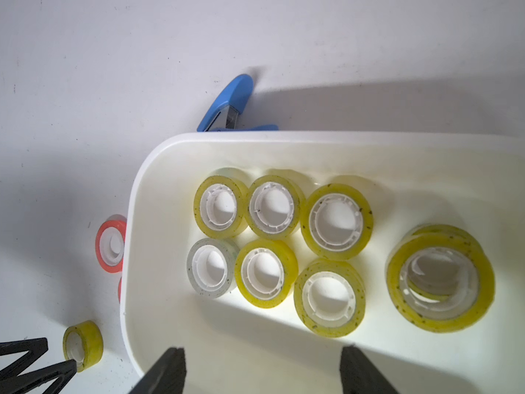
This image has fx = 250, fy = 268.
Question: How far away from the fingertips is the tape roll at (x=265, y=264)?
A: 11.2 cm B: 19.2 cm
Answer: A

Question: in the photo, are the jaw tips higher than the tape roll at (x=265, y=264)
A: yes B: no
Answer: B

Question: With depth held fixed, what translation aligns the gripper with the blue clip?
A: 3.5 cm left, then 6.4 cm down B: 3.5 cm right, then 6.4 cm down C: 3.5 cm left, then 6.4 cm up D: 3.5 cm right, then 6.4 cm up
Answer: C

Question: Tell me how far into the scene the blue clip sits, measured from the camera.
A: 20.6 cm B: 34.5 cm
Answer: A

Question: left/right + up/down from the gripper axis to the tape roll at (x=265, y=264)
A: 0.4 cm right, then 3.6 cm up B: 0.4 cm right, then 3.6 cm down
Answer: B

